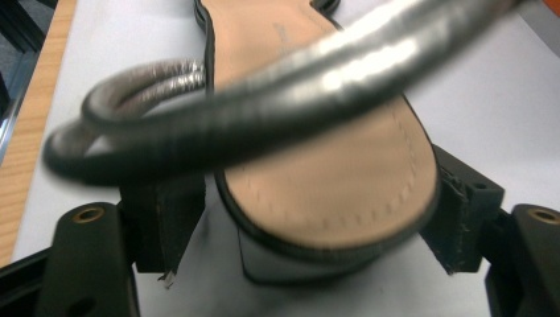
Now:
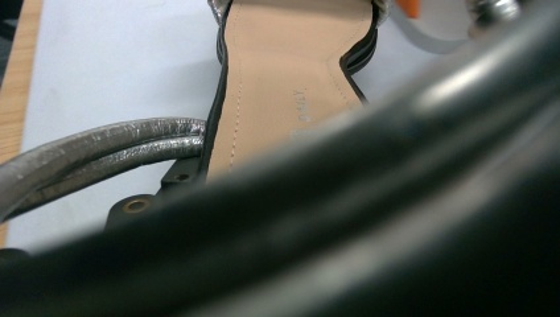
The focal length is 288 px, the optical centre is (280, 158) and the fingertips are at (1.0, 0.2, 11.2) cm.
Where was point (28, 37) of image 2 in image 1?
[58, 38]
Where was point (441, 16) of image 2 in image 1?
out of view
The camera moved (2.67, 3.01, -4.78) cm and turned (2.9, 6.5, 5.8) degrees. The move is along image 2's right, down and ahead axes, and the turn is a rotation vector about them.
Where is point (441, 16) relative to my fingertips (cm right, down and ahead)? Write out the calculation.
In image 1: out of view, so can't triangulate
Depth ≈ 23.2 cm
Right of the camera ≈ 13.2 cm
Down from the camera ≈ -11.6 cm
From the fingertips = (right, down, depth) − fingertips = (13.2, -11.6, 23.2) − (1.0, 0.2, 11.2) = (12.2, -11.8, 12.0) cm
Between the fingers? no
